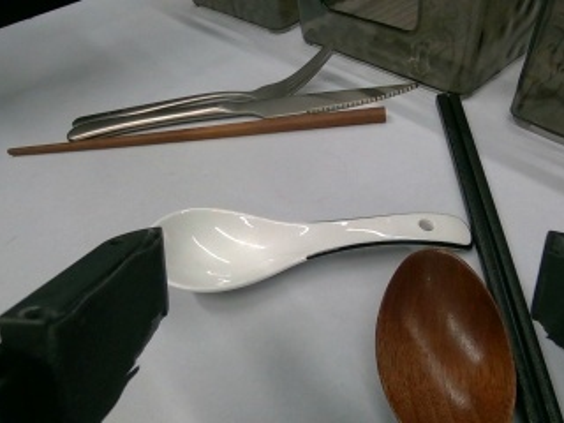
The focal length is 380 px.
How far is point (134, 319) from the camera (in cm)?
7.2
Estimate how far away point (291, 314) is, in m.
0.15
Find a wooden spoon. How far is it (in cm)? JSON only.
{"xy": [446, 365], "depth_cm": 12.1}
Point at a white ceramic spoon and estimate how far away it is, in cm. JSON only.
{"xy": [231, 249], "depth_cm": 15.9}
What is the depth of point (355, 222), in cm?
15.7
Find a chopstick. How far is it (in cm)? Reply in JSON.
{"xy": [536, 395], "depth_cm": 11.7}
